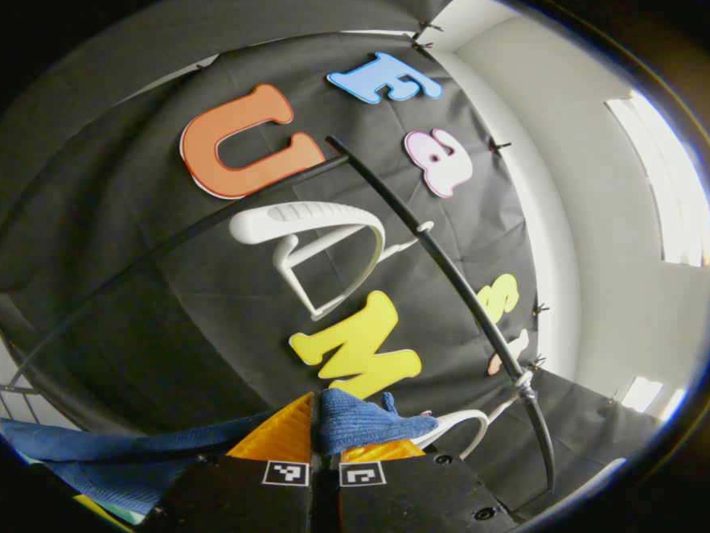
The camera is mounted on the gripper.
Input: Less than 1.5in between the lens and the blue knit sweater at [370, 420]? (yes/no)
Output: No
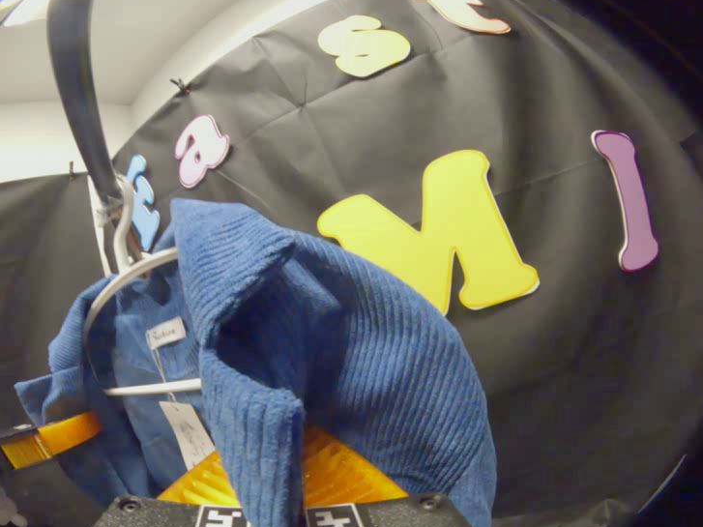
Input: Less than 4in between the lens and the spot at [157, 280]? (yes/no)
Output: No
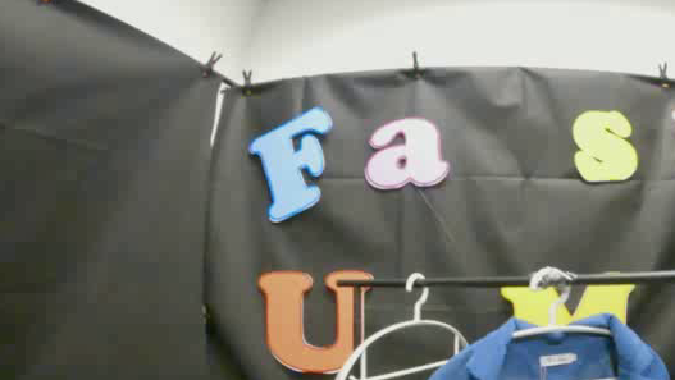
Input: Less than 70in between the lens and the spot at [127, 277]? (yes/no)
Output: Yes
